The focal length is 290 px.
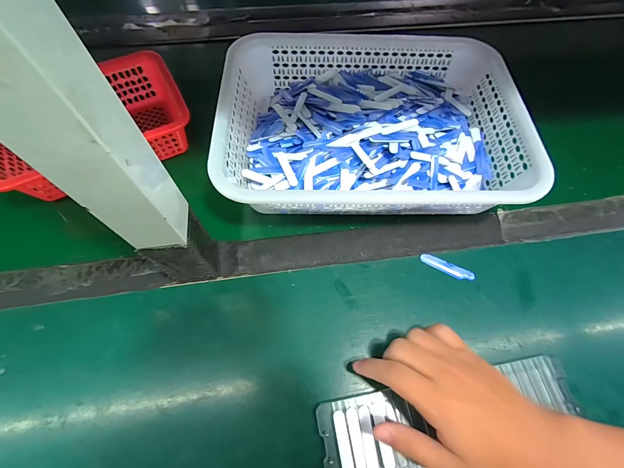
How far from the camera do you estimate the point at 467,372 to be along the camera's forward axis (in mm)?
235

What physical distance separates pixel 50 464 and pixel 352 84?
1.722ft

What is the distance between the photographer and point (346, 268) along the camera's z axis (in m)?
0.333

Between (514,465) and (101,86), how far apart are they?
13.86 inches

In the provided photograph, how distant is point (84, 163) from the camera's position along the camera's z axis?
0.153 metres

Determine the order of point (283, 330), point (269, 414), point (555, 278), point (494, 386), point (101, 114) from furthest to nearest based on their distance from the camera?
point (555, 278) → point (283, 330) → point (269, 414) → point (494, 386) → point (101, 114)

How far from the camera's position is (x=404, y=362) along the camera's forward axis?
24.2cm

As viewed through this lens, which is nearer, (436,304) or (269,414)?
(269,414)

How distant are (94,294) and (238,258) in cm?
15.6

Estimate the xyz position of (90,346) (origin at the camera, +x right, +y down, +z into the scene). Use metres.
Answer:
(-0.221, 0.113, 0.294)

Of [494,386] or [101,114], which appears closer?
[101,114]

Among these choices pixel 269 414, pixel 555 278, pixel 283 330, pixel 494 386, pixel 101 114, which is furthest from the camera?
pixel 555 278

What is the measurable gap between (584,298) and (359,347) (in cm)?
27.0

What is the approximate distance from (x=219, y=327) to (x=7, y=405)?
7.80 inches

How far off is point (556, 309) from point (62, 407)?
513 mm

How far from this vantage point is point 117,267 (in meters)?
0.332

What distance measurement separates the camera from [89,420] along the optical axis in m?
0.268

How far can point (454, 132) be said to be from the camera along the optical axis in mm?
398

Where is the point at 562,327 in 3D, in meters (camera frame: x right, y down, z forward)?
(0.273, 0.101, 0.310)

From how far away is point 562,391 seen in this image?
0.279 meters

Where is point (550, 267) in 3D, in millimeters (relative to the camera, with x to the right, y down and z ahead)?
(284, 40, 342)

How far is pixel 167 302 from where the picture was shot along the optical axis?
31.2 centimetres
